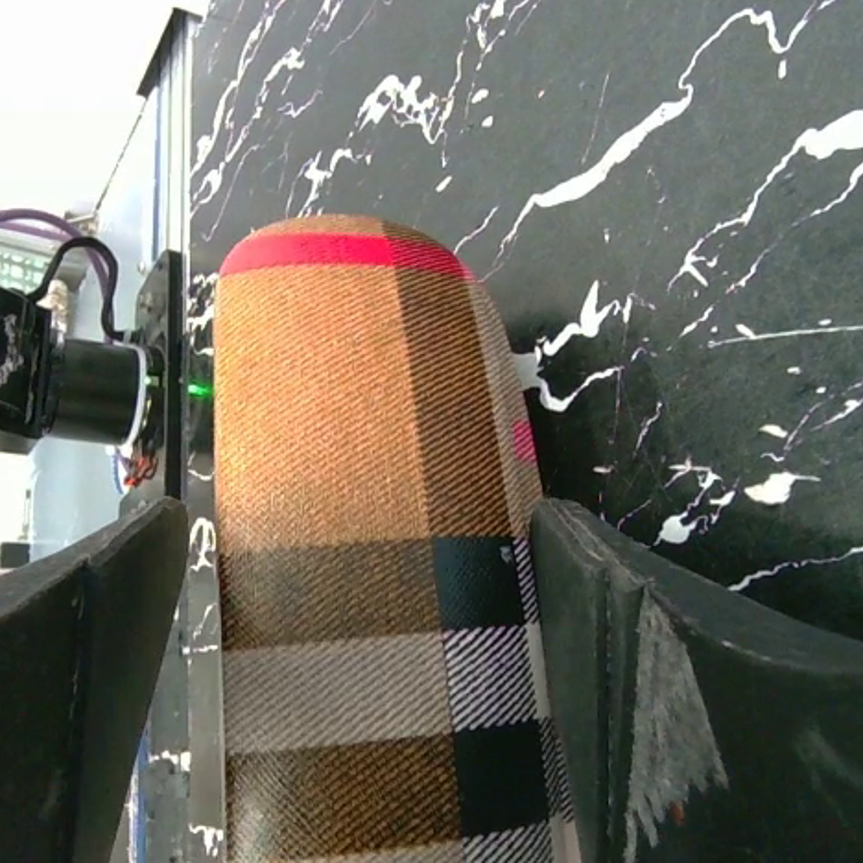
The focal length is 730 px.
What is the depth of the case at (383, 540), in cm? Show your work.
Real size ≈ 5.7 cm
Endpoints: (220, 548), (524, 535)
Size in the image = √((524 − 220)² + (548 − 535)²) = 304 px
Distance = focal length × real size / size in the image = 730 × 5.7 / 304 = 13.7 cm
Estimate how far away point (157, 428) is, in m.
0.438
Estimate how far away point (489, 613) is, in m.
0.129
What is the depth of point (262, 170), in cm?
37.3
